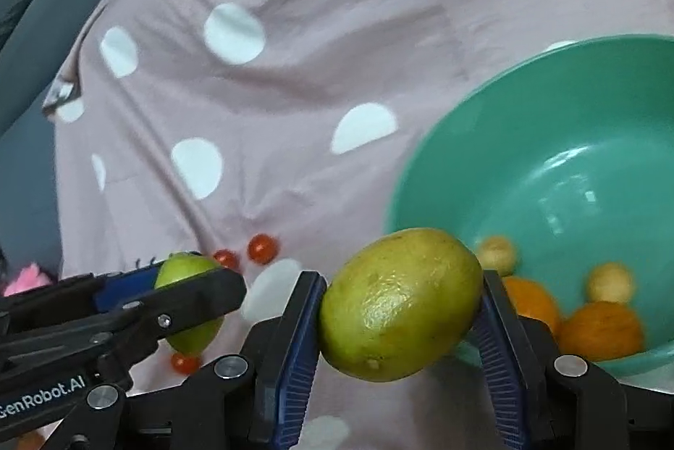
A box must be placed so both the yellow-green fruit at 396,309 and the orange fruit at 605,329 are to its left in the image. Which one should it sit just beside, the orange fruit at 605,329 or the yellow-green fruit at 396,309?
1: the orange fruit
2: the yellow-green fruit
1: the orange fruit
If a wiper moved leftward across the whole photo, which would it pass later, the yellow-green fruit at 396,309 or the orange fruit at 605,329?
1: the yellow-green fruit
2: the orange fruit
1: the yellow-green fruit
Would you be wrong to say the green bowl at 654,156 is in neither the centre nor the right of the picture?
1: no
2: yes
2: yes
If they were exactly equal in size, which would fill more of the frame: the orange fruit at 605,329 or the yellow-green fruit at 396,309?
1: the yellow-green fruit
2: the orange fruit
1: the yellow-green fruit
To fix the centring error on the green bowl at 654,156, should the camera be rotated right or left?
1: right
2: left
1: right
